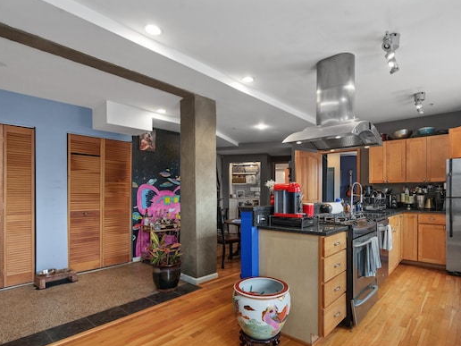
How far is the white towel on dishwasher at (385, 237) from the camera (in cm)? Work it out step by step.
Edges: (384, 224), (387, 251)
Physical span: about 31.0 cm
Apparent span = sqrt((387 - 384)^2 + (251 - 224)^2) = 27 px
Focal length: about 260 px
Depth = focal length * physical span / apparent span = 260 * 31.0 / 27 = 298.5 cm
